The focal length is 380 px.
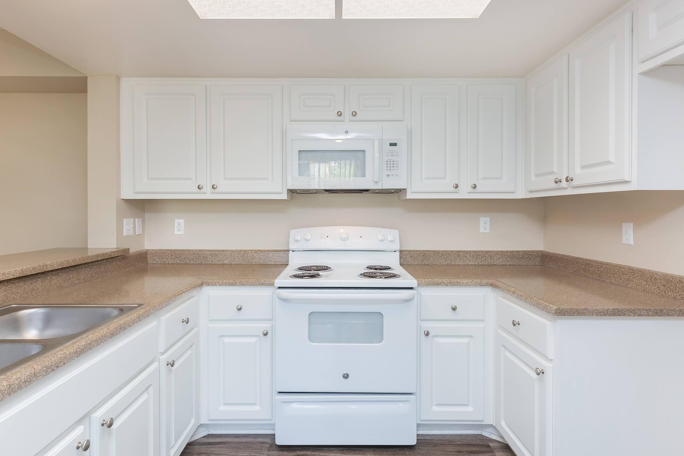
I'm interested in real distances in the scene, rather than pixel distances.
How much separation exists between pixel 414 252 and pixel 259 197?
3.76ft

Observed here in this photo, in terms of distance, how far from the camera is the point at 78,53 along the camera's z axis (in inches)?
79.2

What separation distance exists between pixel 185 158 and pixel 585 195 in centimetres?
250

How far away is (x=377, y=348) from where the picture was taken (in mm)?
2040

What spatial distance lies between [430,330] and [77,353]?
1.64 metres

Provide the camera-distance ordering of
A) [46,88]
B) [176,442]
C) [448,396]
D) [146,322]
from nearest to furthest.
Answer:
[146,322] < [176,442] < [448,396] < [46,88]

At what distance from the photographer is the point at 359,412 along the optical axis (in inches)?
79.7

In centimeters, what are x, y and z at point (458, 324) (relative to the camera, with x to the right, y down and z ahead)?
(65, 53, 214)

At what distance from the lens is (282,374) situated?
2044mm

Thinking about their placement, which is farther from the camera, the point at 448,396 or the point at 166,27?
the point at 448,396

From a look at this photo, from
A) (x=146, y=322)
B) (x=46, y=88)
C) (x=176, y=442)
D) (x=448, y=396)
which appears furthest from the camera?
(x=46, y=88)

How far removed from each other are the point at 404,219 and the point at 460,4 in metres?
1.46

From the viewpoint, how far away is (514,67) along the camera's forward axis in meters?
2.24

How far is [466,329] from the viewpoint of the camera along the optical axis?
83.8 inches

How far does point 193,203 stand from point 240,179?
535 mm

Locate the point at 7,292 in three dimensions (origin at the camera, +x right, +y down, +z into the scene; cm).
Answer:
(-138, 26, 154)

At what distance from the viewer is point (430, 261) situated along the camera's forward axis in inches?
107

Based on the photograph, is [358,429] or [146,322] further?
[358,429]

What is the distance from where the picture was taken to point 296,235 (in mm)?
2616

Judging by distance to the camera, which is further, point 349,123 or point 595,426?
point 349,123

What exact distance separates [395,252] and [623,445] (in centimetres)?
149

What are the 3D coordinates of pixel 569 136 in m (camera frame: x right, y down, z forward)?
(1.16, -0.47, 1.93)

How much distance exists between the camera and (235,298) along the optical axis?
211 cm
